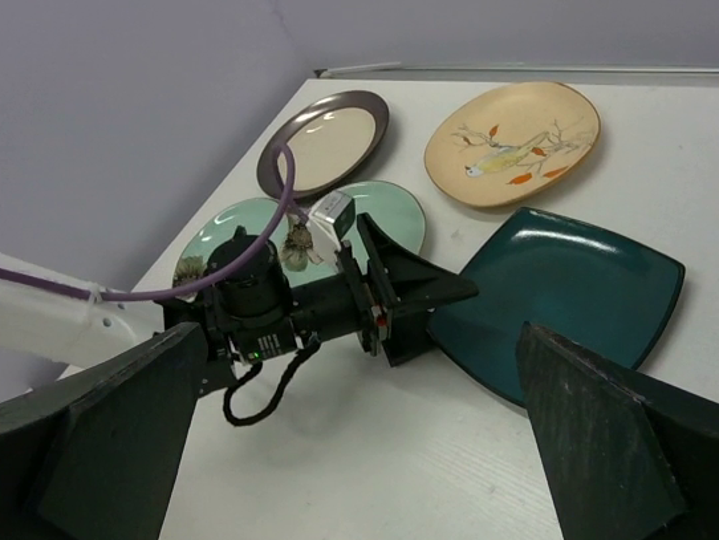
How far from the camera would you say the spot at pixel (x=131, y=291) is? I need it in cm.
The camera is 86.3 cm from the spot at pixel (x=131, y=291).
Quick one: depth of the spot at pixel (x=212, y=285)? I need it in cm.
The camera is 42.7 cm from the spot at pixel (x=212, y=285).
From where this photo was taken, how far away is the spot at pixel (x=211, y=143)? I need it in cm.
Roughly 89.8 cm from the viewpoint.
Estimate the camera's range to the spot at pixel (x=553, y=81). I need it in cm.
66.9 cm or so.
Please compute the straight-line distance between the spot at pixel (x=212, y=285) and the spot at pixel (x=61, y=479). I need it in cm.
About 35.5 cm apart.
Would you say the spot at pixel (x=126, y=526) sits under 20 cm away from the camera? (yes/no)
Yes
